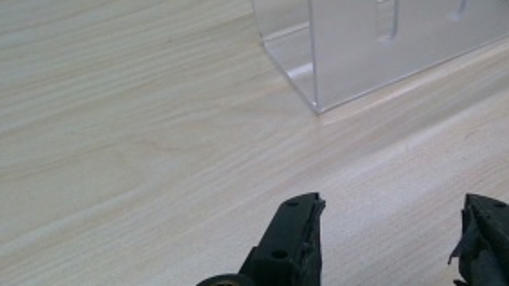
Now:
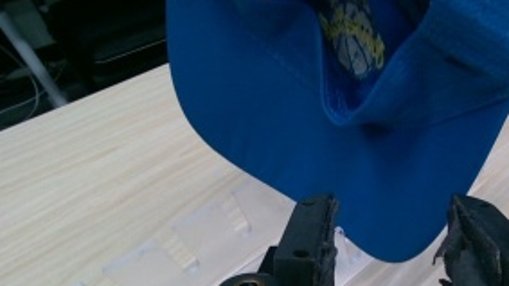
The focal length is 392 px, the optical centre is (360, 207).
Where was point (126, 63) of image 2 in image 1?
out of view
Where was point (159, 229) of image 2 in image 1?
out of view
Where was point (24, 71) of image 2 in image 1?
out of view
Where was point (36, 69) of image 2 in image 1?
out of view
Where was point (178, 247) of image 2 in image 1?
out of view
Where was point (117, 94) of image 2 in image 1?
out of view
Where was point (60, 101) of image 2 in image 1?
out of view
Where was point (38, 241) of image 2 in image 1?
out of view
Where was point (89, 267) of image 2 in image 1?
out of view
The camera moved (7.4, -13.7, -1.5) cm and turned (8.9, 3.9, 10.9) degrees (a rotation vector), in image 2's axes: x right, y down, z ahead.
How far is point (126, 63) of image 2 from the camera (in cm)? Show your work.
Match in image 1: out of view, so can't triangulate
Depth ≈ 104.5 cm
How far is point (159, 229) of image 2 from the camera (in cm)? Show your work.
Match in image 1: out of view, so can't triangulate
Depth ≈ 30.3 cm
